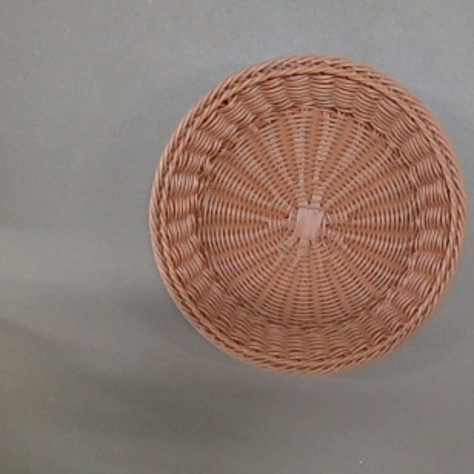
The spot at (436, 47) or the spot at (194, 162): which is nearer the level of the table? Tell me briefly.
It's the spot at (436, 47).
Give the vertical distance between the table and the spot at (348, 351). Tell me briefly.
Its height is 1.7 inches.
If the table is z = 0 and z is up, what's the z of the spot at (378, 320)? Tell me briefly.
Its height is 1.1 inches.
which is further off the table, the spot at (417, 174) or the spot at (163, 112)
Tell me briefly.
It's the spot at (417, 174).
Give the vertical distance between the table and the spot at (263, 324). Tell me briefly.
Its height is 0.9 inches.
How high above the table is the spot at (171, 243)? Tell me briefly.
Its height is 1.8 inches.
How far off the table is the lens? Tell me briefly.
The camera is at 24.1 inches.
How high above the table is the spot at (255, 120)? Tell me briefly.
It's 0.8 inches up.
